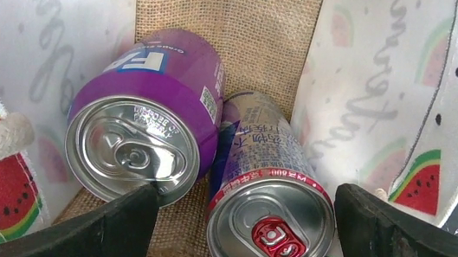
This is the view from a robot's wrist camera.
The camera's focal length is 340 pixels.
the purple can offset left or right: left: 38mm
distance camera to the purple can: 130mm
